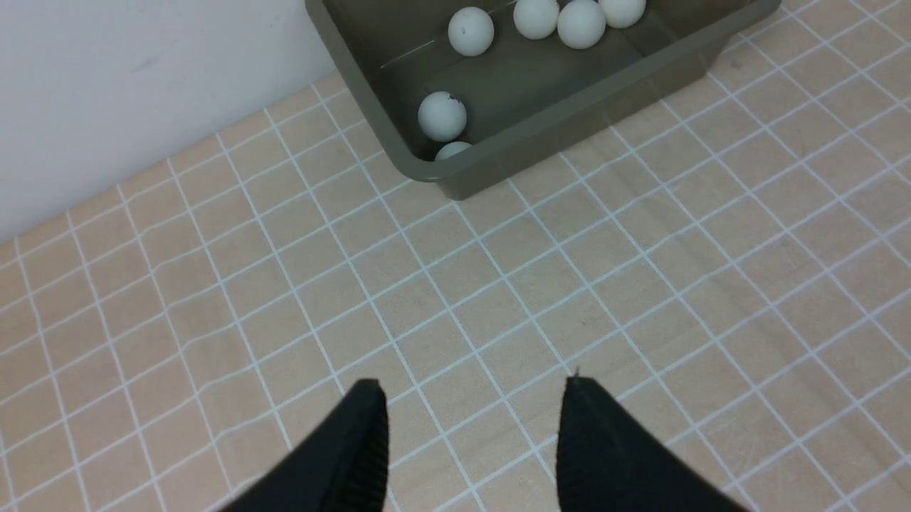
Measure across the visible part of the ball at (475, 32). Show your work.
True size ≈ 4.0 cm
Edges: (448, 32), (494, 32)
Size in the image = 494 − 448 = 46 px
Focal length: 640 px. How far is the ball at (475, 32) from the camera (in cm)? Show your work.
Distance = focal length × true size / size in the image = 640 × 4.0 / 46 = 55.7 cm
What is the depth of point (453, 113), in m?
0.512
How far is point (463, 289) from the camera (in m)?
0.482
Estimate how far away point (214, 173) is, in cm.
56.0
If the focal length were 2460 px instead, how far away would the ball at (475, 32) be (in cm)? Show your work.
Distance = focal length × true size / size in the image = 2460 × 4.0 / 46 = 213.9 cm
